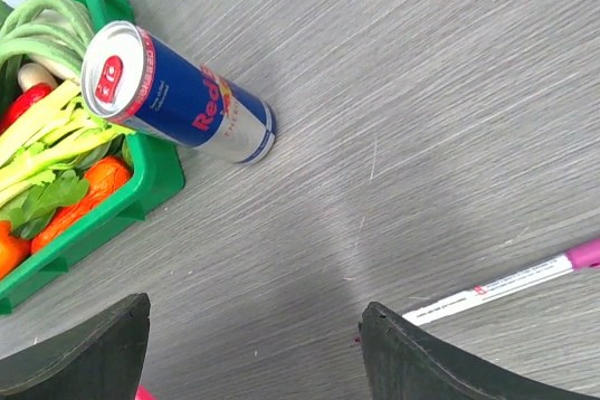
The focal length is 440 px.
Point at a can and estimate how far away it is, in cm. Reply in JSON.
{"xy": [139, 84], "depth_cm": 22.1}
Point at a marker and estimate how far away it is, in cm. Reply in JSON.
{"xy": [598, 254], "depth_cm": 21.6}
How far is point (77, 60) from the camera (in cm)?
33.8
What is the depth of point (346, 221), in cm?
30.0
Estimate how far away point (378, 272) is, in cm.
28.7
